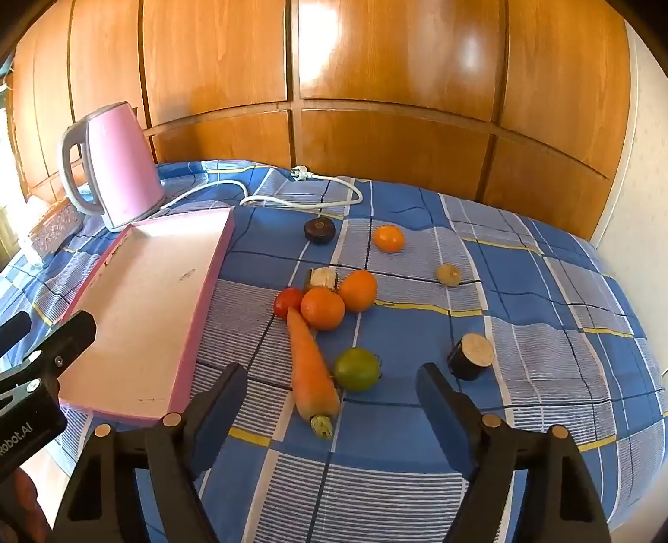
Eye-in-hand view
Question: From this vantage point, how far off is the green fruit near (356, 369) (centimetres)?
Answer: Its depth is about 17.4 cm.

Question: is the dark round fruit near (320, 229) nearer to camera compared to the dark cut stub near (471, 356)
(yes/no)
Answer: No.

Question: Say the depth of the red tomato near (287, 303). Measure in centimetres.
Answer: I'd say 22.8 cm.

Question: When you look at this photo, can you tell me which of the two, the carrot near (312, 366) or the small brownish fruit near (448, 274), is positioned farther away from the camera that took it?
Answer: The small brownish fruit sits farther back.

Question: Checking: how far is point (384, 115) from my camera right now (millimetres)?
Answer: The camera is 420 mm from point (384, 115).

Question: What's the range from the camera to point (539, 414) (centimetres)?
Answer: 14.8 cm or so.

